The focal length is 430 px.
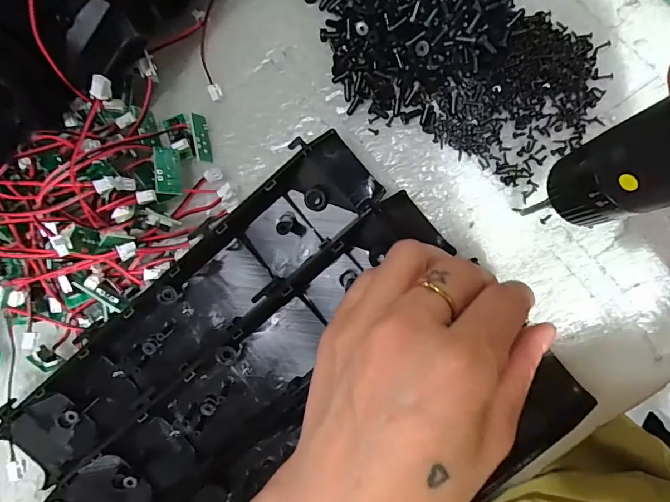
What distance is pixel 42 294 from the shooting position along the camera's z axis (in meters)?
0.258

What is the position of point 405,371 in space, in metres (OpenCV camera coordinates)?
(0.023, 0.039, 0.140)

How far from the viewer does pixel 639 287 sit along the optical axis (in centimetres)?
22.3

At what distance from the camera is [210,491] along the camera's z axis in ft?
0.865

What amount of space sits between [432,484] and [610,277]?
0.516 feet

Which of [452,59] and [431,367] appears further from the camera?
[452,59]

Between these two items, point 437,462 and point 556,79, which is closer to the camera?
point 437,462

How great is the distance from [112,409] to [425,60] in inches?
11.25

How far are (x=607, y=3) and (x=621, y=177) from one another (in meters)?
0.150

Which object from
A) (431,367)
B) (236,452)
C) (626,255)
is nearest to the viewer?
(431,367)

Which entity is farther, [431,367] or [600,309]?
[600,309]

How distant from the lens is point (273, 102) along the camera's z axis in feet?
0.872

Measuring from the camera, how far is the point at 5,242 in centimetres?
25.5

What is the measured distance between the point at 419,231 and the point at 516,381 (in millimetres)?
99

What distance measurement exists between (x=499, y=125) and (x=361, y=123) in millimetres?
79

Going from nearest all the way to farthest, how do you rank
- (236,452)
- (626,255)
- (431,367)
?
(431,367)
(626,255)
(236,452)

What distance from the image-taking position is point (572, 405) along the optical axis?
0.220 metres

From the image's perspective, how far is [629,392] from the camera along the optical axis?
8.90 inches

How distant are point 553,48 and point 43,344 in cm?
34.5

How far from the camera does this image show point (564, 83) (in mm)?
232

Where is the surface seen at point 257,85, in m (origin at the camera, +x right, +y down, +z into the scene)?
(-0.048, -0.102, 0.268)

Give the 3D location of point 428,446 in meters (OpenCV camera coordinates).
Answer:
(0.030, 0.062, 0.136)

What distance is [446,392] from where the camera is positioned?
0.134 meters
